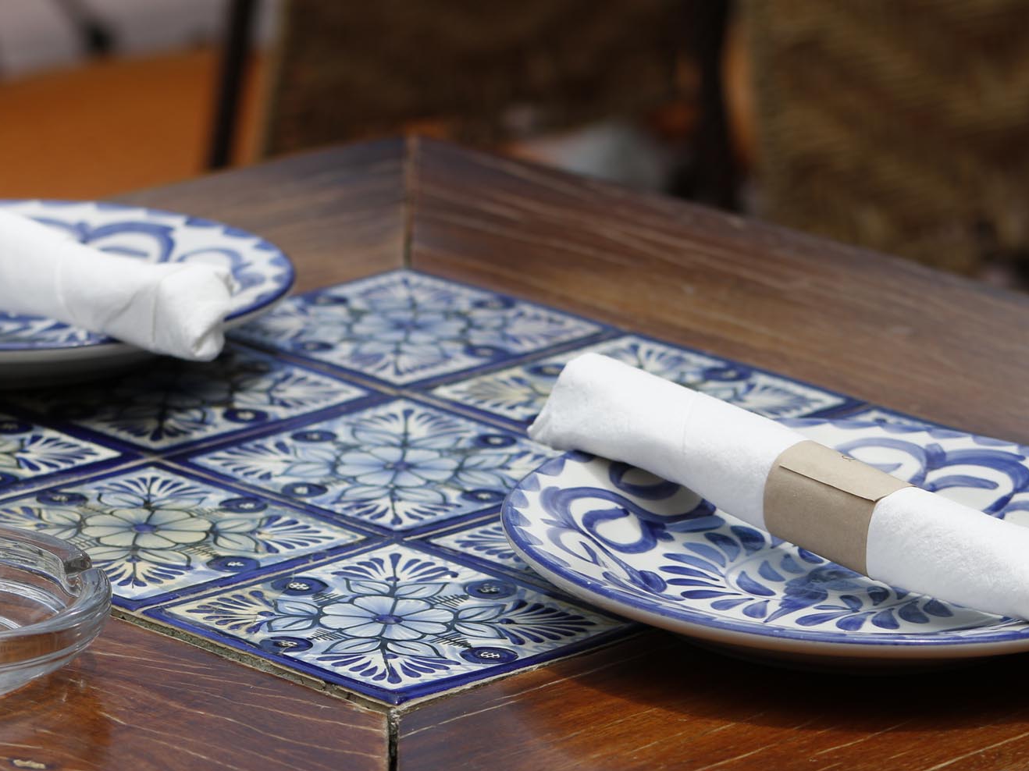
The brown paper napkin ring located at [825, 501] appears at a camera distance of 33.7 inches.
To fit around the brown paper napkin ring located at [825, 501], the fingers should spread 1.3 inches.
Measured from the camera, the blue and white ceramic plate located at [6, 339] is 41.2 inches away.
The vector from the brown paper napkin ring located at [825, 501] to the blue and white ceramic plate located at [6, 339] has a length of 12.8 inches.
